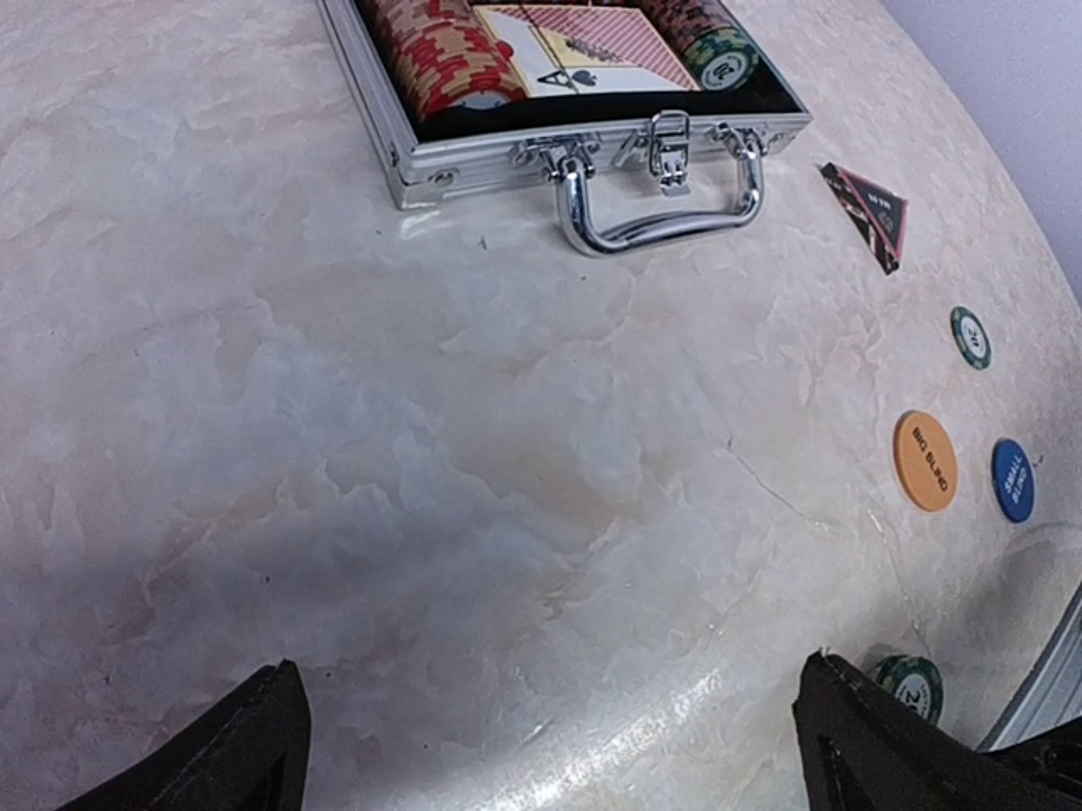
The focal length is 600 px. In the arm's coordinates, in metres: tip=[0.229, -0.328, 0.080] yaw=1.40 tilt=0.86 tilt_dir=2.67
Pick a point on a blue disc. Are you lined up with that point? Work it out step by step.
Blue disc: pixel (1011, 472)
Going straight down, the gripper lands at: (466, 668)
Error right in the image ≈ 0.305 m
Error up in the image ≈ 0.068 m
Image right, in the arm's axes = (cos(yaw), sin(yaw)) = (cos(1.40), sin(1.40)) = (0.170, 0.985)
Image up, in the arm's axes = (-sin(yaw), cos(yaw)) = (-0.985, 0.170)
Move = error right × image right + error up × image up = 0.305 × (0.170, 0.985) + 0.068 × (-0.985, 0.170) = (-0.015, 0.312) m
Target = tip + move = (0.229, -0.328) + (-0.015, 0.312) = (0.214, -0.016) m
Length of the move = √((-0.015)² + 0.312²) = 0.312 m
Lined up (within 0.02 m)? 0.312 ≥ 0.02, so no
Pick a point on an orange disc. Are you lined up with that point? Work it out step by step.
Orange disc: pixel (925, 460)
Going straight down, the gripper lands at: (466, 668)
Error right in the image ≈ 0.212 m
Error up in the image ≈ 0.071 m
Image right, in the arm's axes = (cos(yaw), sin(yaw)) = (cos(1.40), sin(1.40)) = (0.170, 0.985)
Image up, in the arm's axes = (-sin(yaw), cos(yaw)) = (-0.985, 0.170)
Move = error right × image right + error up × image up = 0.212 × (0.170, 0.985) + 0.071 × (-0.985, 0.170) = (-0.034, 0.221) m
Target = tip + move = (0.229, -0.328) + (-0.034, 0.221) = (0.195, -0.107) m
Length of the move = √((-0.034)² + 0.221²) = 0.224 m
Lined up (within 0.02 m)? 0.224 ≥ 0.02, so no
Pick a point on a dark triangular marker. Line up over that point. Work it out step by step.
Dark triangular marker: pixel (876, 212)
Going straight down, the gripper lands at: (466, 668)
Error right in the image ≈ 0.221 m
Error up in the image ≈ 0.214 m
Image right, in the arm's axes = (cos(yaw), sin(yaw)) = (cos(1.40), sin(1.40)) = (0.170, 0.985)
Image up, in the arm's axes = (-sin(yaw), cos(yaw)) = (-0.985, 0.170)
Move = error right × image right + error up × image up = 0.221 × (0.170, 0.985) + 0.214 × (-0.985, 0.170) = (-0.173, 0.254) m
Target = tip + move = (0.229, -0.328) + (-0.173, 0.254) = (0.056, -0.074) m
Length of the move = √((-0.173)² + 0.254²) = 0.307 m
Lined up before moving (within 0.02 m)? 0.307 ≥ 0.02, so no
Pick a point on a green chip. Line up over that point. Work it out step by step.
Green chip: pixel (967, 328)
Going straight down, the gripper lands at: (466, 668)
Error right in the image ≈ 0.293 m
Error up in the image ≈ 0.156 m
Image right, in the arm's axes = (cos(yaw), sin(yaw)) = (cos(1.40), sin(1.40)) = (0.170, 0.985)
Image up, in the arm's axes = (-sin(yaw), cos(yaw)) = (-0.985, 0.170)
Move = error right × image right + error up × image up = 0.293 × (0.170, 0.985) + 0.156 × (-0.985, 0.170) = (-0.104, 0.315) m
Target = tip + move = (0.229, -0.328) + (-0.104, 0.315) = (0.125, -0.013) m
Length of the move = √((-0.104)² + 0.315²) = 0.332 m
Lined up before moving (within 0.02 m)? 0.332 ≥ 0.02, so no
